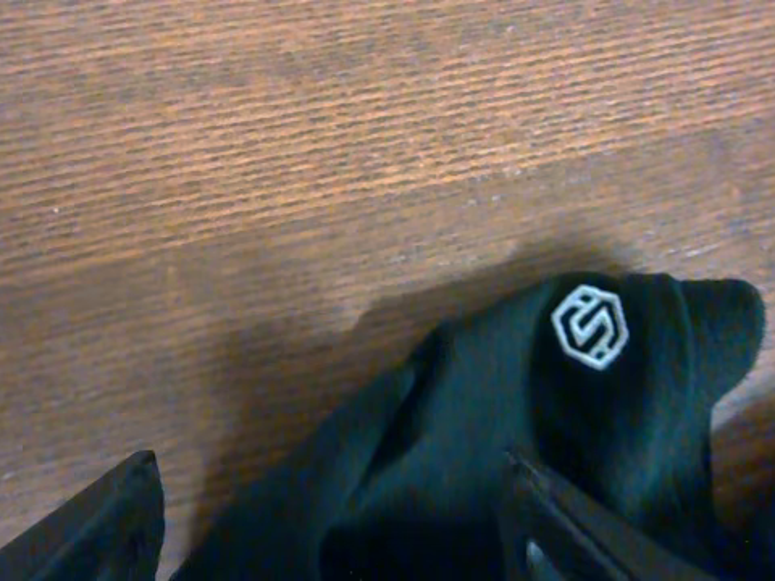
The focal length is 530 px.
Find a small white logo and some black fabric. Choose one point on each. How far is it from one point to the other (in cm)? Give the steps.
Small white logo: at (588, 323), depth: about 12.1 cm
Black fabric: at (373, 507), depth: about 11.9 cm
Difference in the image plane: about 6.5 cm
Depth difference = 12.1 - 11.9 = 0.2 cm
Straight-line distance = sqrt(difference in the image plane^2 + depth difference^2) = sqrt(6.5^2 + 0.2^2) = 6.5 cm
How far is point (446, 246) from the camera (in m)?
0.134
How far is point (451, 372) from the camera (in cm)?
12.0
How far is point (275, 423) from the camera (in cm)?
12.6
